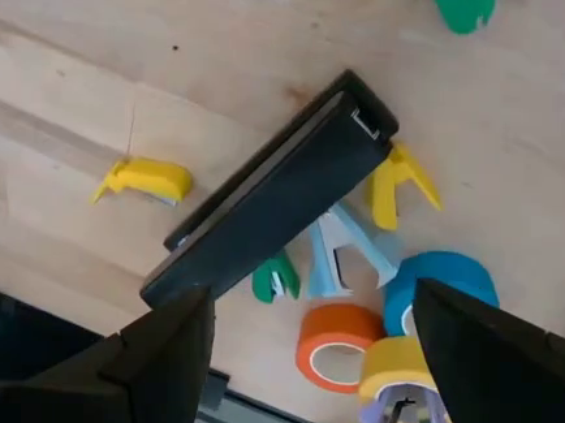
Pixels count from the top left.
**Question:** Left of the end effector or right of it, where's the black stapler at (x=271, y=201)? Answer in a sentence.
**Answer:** To reach the black stapler at (x=271, y=201), the hand has to go left.

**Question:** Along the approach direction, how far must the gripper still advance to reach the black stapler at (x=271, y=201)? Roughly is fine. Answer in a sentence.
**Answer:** The forward offset of the black stapler at (x=271, y=201) from the gripper's fingertips along the gripper's axis is 8 cm.

